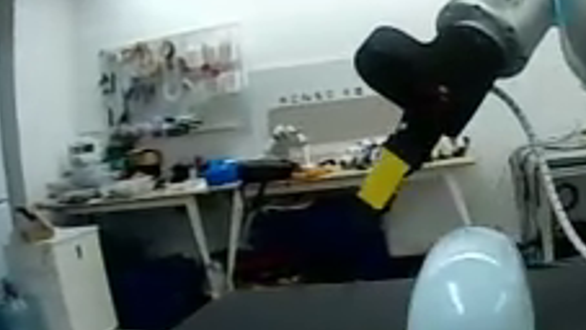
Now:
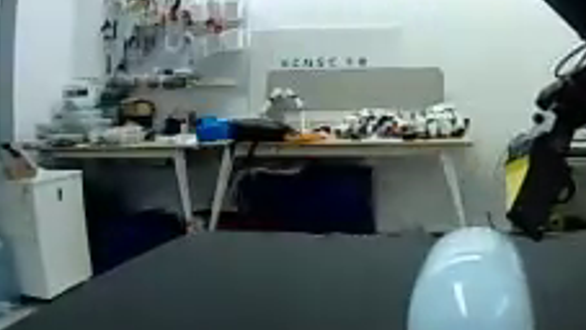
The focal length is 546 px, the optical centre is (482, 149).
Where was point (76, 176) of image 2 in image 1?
[92, 232]
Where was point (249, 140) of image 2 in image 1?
[257, 180]
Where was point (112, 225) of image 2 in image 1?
[131, 274]
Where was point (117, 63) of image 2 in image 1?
[119, 115]
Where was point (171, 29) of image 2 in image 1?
[168, 77]
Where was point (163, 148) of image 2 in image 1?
[174, 196]
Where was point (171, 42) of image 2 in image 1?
[170, 90]
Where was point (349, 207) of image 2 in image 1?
[362, 235]
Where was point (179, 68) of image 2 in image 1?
[180, 115]
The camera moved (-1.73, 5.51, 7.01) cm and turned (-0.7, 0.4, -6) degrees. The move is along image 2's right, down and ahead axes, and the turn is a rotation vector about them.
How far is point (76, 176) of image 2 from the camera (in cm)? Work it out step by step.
Match in image 1: (92, 232)
Lens distortion: too large to triangulate
Depth by eye ≈ 227.4 cm
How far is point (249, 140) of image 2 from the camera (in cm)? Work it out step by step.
Match in image 1: (257, 180)
Lens distortion: too large to triangulate
Depth by eye ≈ 251.3 cm
